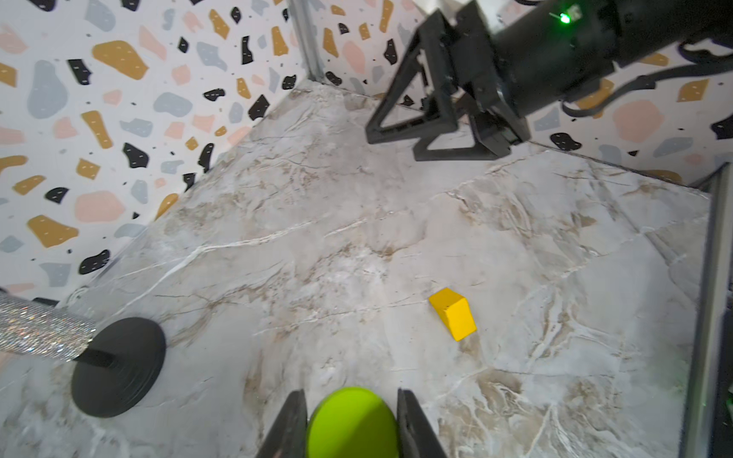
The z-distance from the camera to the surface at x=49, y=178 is 38.1 cm.
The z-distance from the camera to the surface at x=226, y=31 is 51.9 cm.
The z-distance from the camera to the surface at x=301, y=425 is 7.8 cm.
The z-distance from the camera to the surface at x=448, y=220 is 41.9 cm.
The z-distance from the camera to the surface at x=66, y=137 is 38.5 cm.
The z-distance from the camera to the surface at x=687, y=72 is 38.4 cm.
